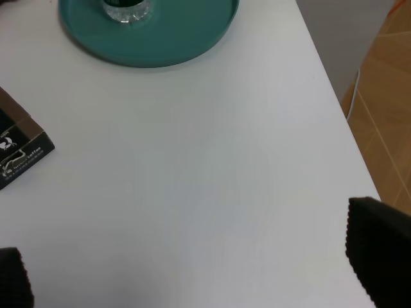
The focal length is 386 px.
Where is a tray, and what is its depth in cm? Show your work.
Position in the image: (155, 45)
Edges: (66, 34), (224, 34)
Span in the image = 224 - 66 = 158 px
True span ~ 16.9 cm
Distance = focal length * true span / span in the image = 386 * 16.9 / 158 = 41.3 cm
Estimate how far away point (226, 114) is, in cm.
36.8
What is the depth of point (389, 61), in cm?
143.9
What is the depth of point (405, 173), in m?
1.228
